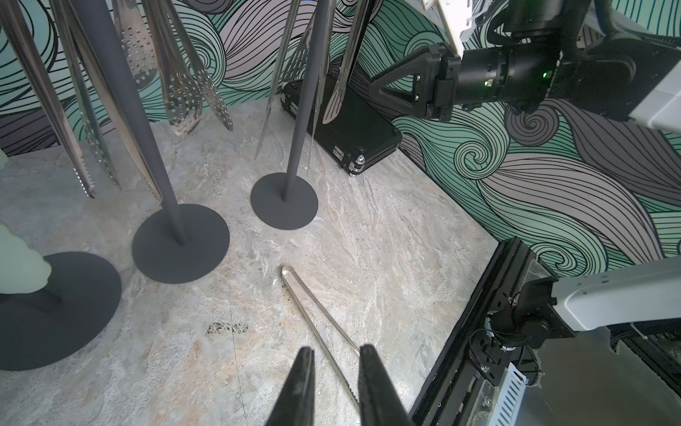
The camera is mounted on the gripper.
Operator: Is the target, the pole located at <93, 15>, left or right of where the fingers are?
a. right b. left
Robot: b. left
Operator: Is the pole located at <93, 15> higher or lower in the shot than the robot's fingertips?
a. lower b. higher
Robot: b. higher
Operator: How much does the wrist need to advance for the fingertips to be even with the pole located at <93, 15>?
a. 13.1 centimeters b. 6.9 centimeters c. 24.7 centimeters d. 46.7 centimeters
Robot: a. 13.1 centimeters
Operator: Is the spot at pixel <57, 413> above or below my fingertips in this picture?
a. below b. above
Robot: a. below
